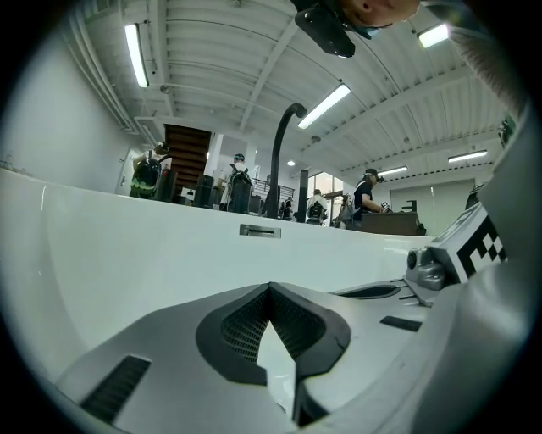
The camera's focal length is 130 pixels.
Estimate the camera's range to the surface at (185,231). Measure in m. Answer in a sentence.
It's roughly 0.24 metres from the lens.

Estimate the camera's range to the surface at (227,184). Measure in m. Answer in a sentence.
It's roughly 1.76 metres from the lens.

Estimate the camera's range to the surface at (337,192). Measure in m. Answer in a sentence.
It's roughly 4.96 metres from the lens.

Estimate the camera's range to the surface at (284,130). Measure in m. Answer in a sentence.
It's roughly 0.33 metres from the lens.

